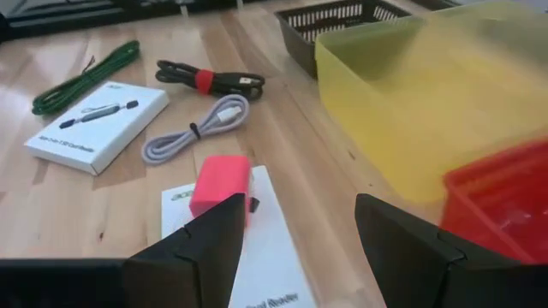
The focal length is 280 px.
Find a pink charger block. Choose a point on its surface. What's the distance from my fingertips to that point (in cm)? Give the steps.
Where the fingertips would meet: pixel (301, 202), depth ≈ 10.9 cm
Pink charger block: pixel (223, 180), depth ≈ 17.4 cm
Forward = object depth − fingertip depth = 17.4 − 10.9 = 6.5 cm
Right of the fingertips ≈ -4.2 cm
Down from the fingertips ≈ -0.2 cm
Total distance = √(forward² + right² + down²) = √(6.5² + (-4.2)² + (-0.2)²) = 7.7 cm
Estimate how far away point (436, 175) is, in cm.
18.2
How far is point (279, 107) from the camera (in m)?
0.311
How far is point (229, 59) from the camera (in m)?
0.395
